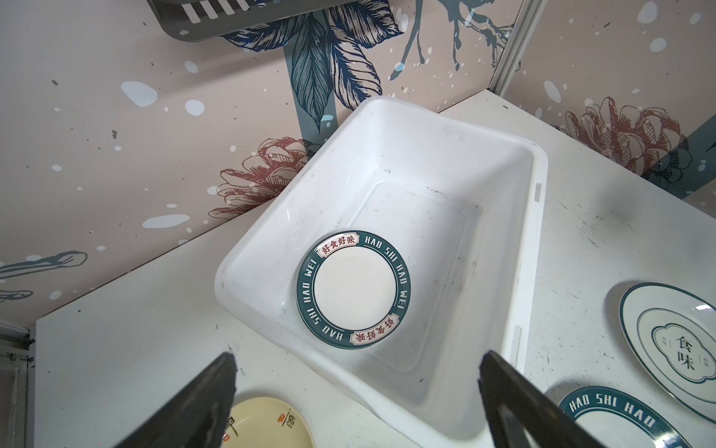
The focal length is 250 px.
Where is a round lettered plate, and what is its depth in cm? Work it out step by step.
Pixel: (354, 277)
Edges: (353, 230), (353, 348)
Size in pixels = 348 - 230 = 118 px
Actual size: about 17.8 cm
Depth = focal length * actual size / size in pixels = 250 * 17.8 / 118 = 37.7 cm
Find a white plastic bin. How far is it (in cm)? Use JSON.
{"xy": [418, 178], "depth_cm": 54.1}
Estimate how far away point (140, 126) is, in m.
0.339
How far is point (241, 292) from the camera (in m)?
0.296
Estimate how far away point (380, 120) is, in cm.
49.2
